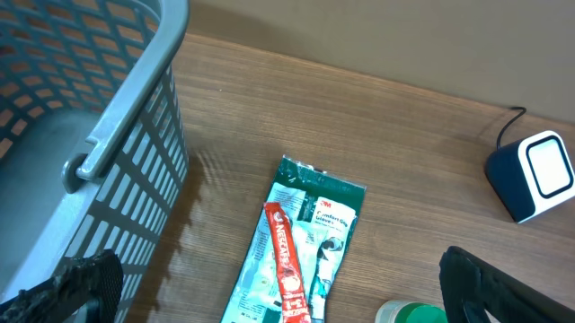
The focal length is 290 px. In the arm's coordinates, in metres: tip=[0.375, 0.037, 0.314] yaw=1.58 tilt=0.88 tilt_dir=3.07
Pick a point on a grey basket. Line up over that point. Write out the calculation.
Grey basket: pixel (94, 152)
Going straight down, the gripper lands at: (263, 284)
Offset right in the image ~ -0.100 m
Offset up in the image ~ 0.060 m
Image right, in the arm's axes = (cos(yaw), sin(yaw)) = (cos(1.58), sin(1.58)) = (-0.009, 1.000)
Image up, in the arm's axes = (-sin(yaw), cos(yaw)) = (-1.000, -0.009)
Move = offset right * image right + offset up * image up = -0.100 * (-0.009, 1.000) + 0.060 * (-1.000, -0.009) = (-0.059, -0.101) m
Target = tip + move = (0.375, 0.037) + (-0.059, -0.101) = (0.316, -0.064) m
Distance to move = sqrt((-0.059)**2 + (-0.101)**2) = 0.117 m
Lined up to begin with (within 0.02 m)? 0.117 >= 0.02, so no
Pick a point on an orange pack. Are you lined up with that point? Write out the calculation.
Orange pack: pixel (294, 304)
Going straight down, the gripper lands at: (263, 284)
Offset right in the image ~ 0.037 m
Offset up in the image ~ -0.022 m
Image right, in the arm's axes = (cos(yaw), sin(yaw)) = (cos(1.58), sin(1.58)) = (-0.009, 1.000)
Image up, in the arm's axes = (-sin(yaw), cos(yaw)) = (-1.000, -0.009)
Move = offset right * image right + offset up * image up = 0.037 * (-0.009, 1.000) + (-0.022) * (-1.000, -0.009) = (0.022, 0.037) m
Target = tip + move = (0.375, 0.037) + (0.022, 0.037) = (0.397, 0.074) m
Distance to move = sqrt(0.022**2 + 0.037**2) = 0.043 m
Lined up (within 0.02 m)? 0.043 >= 0.02, so no
